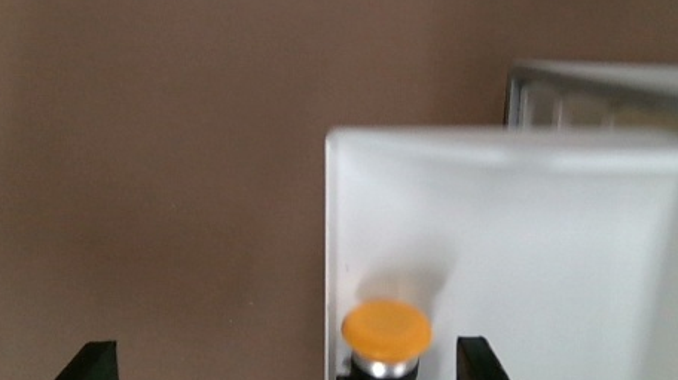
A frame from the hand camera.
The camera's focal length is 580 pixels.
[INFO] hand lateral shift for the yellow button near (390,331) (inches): right: 1.5
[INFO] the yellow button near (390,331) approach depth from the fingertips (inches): 2.7
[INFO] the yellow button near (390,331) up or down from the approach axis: down
